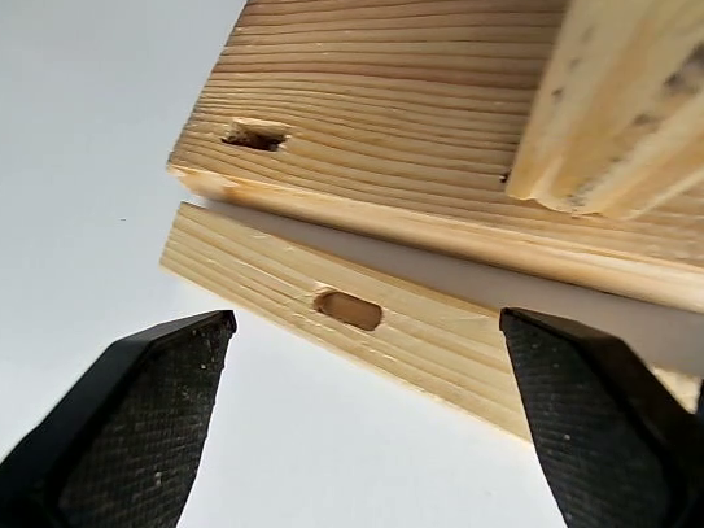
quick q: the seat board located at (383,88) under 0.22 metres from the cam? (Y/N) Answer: Y
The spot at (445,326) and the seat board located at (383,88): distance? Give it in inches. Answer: roughly 3.6 inches
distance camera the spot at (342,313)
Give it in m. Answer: roughly 0.144 metres
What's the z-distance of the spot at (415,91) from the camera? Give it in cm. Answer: roughly 14.6 centimetres
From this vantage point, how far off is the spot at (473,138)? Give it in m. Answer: roughly 0.130 metres
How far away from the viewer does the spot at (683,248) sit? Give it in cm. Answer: roughly 9.7 centimetres
